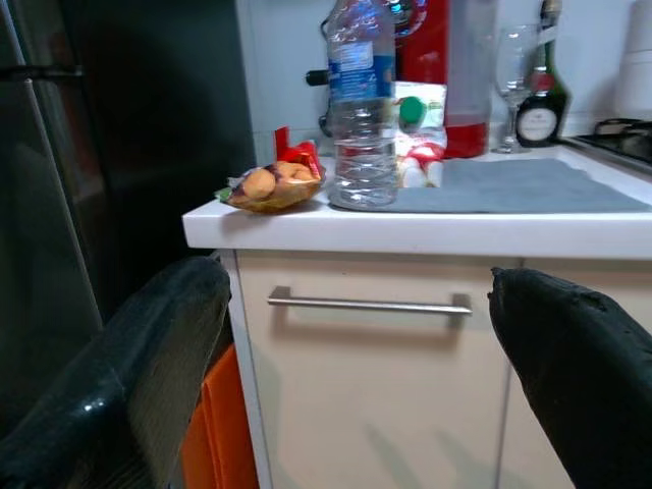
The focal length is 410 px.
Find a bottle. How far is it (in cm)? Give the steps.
Position in the image: (361, 24)
Edges: (331, 104), (392, 103)
Apparent size = sqrt((392 - 331)^2 + (104 - 103)^2) = 61 px
Real size: about 5.9 cm
Depth = focal length * real size / apparent size = 410 * 5.9 / 61 = 39.7 cm
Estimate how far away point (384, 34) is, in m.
0.37
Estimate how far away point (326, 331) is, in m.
0.47
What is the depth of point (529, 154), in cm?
70.6
